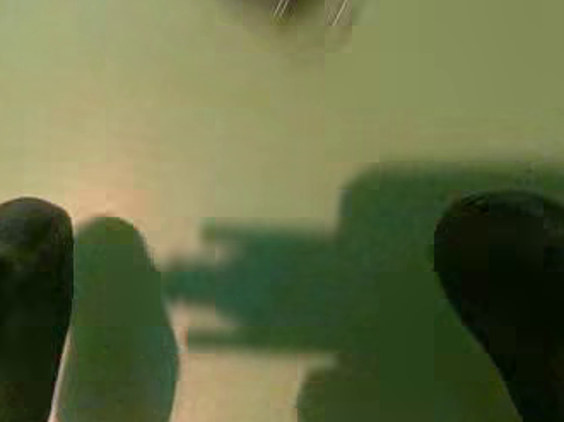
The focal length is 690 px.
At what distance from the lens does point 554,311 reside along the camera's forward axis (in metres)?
0.081

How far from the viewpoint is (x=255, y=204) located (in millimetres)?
124

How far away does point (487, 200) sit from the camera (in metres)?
0.098

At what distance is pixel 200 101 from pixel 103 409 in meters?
0.057

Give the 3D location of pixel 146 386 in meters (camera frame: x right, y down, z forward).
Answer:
(-0.023, 0.030, 0.116)

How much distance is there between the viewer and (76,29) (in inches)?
5.04

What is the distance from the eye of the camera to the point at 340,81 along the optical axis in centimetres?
12.9

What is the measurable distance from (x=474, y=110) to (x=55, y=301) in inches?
3.22

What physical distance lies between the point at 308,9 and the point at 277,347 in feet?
0.207

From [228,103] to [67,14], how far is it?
36 millimetres

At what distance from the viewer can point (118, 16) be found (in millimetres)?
129

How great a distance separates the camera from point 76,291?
11.9 cm

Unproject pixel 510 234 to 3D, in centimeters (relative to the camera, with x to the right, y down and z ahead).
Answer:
(2.8, 0.3, 8.9)

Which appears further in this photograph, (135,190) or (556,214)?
(135,190)

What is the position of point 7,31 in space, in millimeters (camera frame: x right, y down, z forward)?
(-53, -34, 127)

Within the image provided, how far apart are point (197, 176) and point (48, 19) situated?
0.043 metres

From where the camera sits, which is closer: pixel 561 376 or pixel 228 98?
pixel 561 376

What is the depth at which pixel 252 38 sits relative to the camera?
12.9cm

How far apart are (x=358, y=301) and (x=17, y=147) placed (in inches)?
2.65

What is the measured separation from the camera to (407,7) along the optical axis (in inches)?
5.19
